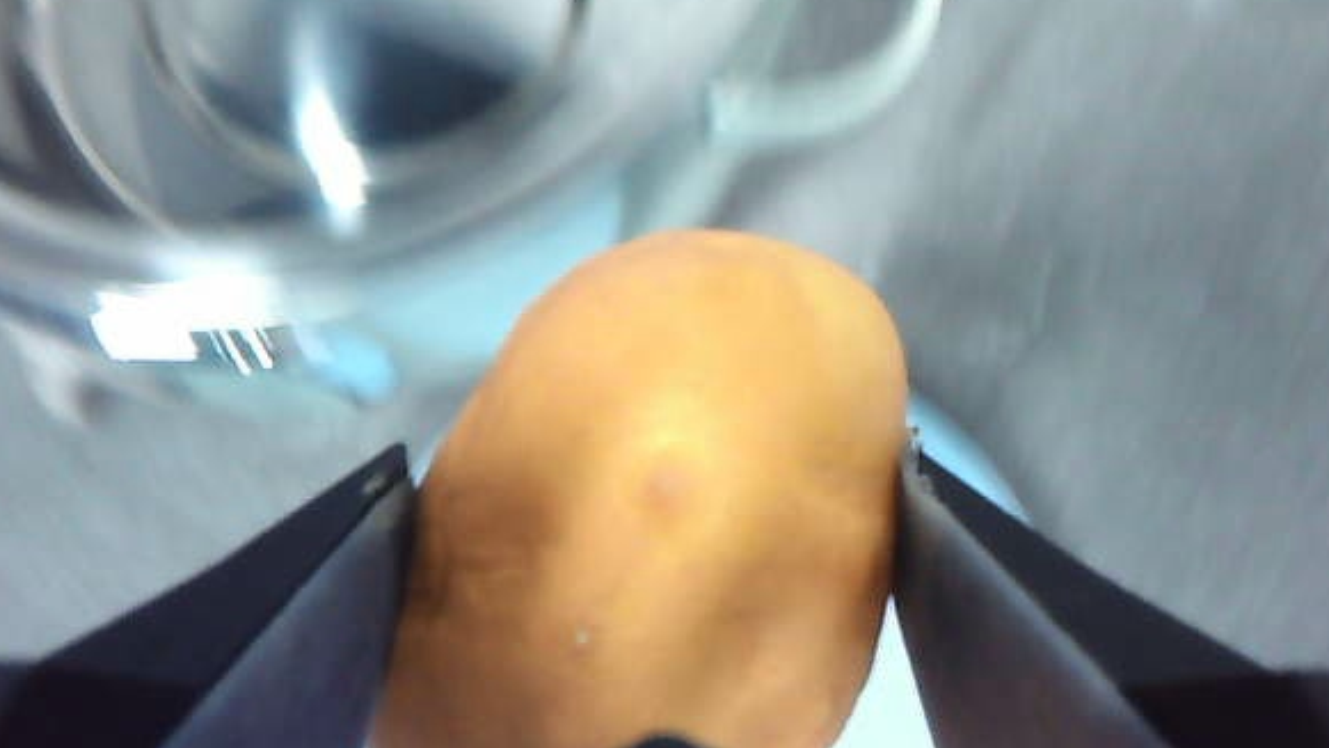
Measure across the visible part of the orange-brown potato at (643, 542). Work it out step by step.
Real size ≈ 5.3 cm
Edges: (421, 497), (885, 593)
Apparent size = sqrt((885 - 421)^2 + (593 - 497)^2) = 474 px
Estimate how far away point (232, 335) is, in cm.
20.9
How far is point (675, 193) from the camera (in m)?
0.269
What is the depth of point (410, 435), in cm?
31.4
